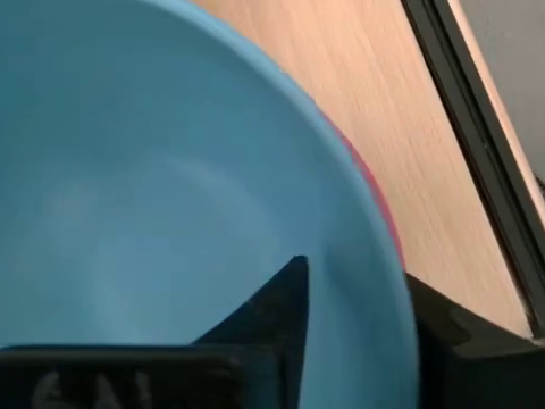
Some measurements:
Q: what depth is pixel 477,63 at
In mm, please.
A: The range from the camera to pixel 477,63 is 189 mm.
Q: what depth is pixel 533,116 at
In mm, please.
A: The range from the camera to pixel 533,116 is 922 mm.
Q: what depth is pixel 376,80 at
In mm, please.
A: The range from the camera to pixel 376,80 is 176 mm.
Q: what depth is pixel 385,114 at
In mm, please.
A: The range from the camera to pixel 385,114 is 176 mm.
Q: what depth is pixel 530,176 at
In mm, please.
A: The range from the camera to pixel 530,176 is 195 mm.
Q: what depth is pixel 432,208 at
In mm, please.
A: The range from the camera to pixel 432,208 is 174 mm.
